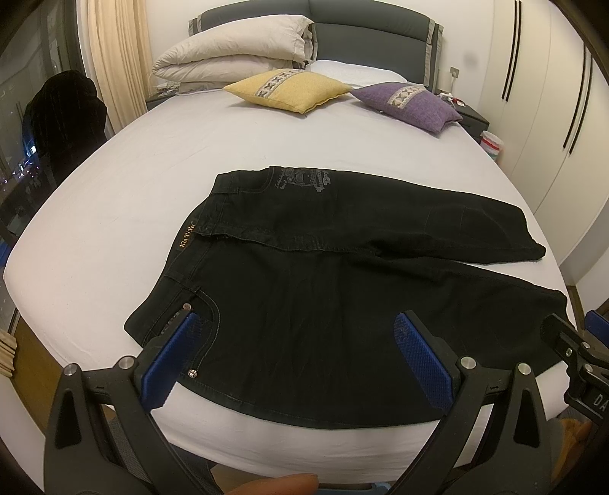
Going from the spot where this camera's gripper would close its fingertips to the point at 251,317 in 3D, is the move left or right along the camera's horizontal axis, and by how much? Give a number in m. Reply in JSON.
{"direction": "left", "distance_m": 0.062}

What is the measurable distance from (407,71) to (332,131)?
3.992 ft

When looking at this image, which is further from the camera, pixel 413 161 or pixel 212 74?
pixel 212 74

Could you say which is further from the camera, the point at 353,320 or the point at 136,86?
the point at 136,86

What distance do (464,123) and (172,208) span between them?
1785 mm

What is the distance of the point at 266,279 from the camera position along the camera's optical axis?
0.307 metres

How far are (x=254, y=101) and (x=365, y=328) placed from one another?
2.913ft

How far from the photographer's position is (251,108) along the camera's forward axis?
79.1cm

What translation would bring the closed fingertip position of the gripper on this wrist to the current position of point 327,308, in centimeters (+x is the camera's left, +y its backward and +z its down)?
(-3.2, -14.9, 3.8)

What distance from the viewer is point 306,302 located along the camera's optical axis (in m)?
0.284

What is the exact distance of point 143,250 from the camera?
345 mm

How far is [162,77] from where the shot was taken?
0.970m

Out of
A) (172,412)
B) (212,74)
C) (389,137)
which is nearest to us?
(172,412)

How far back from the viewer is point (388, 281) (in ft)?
1.008

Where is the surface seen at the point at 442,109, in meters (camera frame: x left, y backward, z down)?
(-0.563, -0.686, -0.561)

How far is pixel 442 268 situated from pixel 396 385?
197 millimetres

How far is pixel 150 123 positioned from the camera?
0.796 m

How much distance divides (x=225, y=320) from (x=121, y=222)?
347 mm

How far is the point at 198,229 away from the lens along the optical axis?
0.366 metres

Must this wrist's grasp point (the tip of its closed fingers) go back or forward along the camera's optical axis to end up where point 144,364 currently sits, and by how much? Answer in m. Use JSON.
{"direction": "back", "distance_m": 0.063}

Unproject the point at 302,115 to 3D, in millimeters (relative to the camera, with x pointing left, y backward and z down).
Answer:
(-2, -735, -477)

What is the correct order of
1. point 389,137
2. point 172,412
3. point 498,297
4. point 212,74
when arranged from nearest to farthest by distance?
point 172,412 → point 498,297 → point 389,137 → point 212,74

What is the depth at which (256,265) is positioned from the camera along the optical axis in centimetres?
32.1

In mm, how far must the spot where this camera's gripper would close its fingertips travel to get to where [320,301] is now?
159

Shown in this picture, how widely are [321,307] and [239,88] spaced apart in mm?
878

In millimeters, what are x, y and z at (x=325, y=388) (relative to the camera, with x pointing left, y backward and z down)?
(-25, -220, 150)

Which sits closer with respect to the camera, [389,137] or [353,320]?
[353,320]
